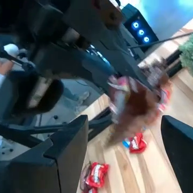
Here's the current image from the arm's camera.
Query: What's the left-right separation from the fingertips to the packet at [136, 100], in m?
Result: 0.004 m right.
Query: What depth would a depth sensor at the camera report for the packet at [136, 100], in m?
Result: 0.108 m.
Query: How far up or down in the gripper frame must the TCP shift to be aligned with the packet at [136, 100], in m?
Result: 0.015 m up.
